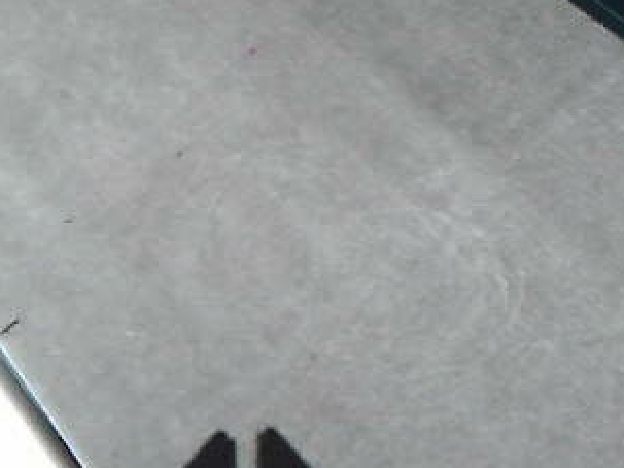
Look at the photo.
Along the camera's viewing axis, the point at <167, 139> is 354mm out.
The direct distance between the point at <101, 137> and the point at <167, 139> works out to 28mm.
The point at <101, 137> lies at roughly 360mm from the camera.
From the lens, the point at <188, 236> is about 339mm away.
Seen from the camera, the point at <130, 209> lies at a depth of 347mm.
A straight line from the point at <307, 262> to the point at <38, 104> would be 134mm long.
